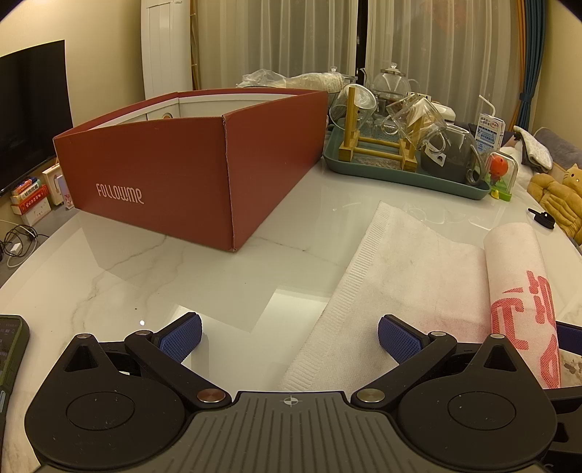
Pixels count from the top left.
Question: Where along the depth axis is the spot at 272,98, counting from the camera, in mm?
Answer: 369 millimetres

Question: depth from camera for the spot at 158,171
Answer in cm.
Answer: 19 centimetres

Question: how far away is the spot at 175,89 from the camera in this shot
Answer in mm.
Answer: 1625 millimetres

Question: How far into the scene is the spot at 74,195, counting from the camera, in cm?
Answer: 27 centimetres

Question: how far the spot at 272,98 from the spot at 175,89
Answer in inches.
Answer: 71 inches

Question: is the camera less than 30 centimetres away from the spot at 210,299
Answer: Yes

